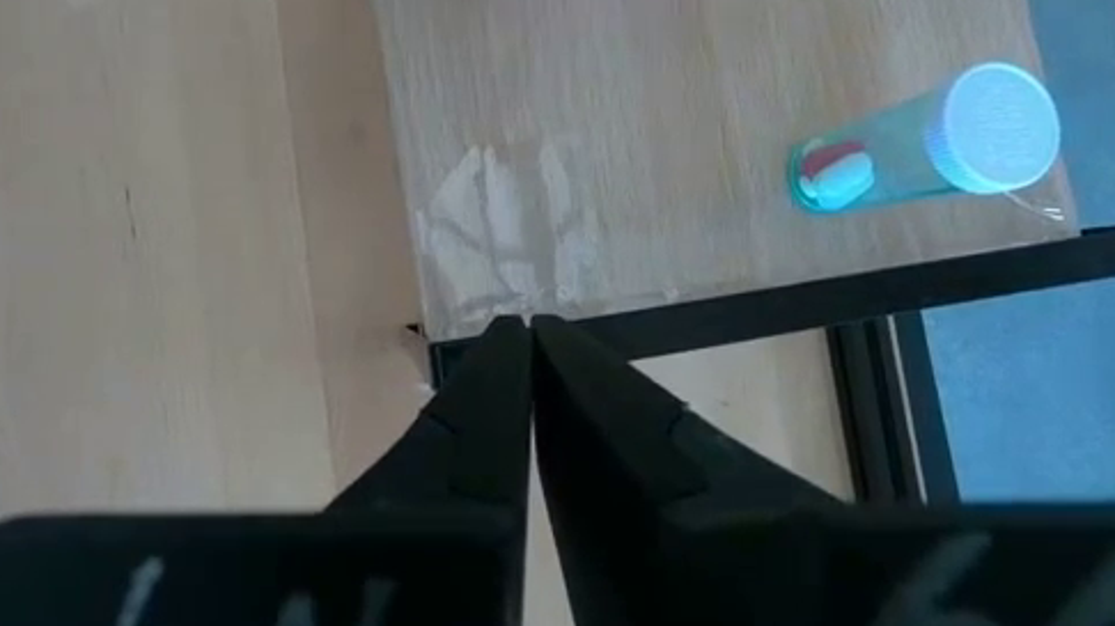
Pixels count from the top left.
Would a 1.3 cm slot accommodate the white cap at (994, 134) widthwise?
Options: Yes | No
No
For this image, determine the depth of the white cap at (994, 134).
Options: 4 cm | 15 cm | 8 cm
15 cm
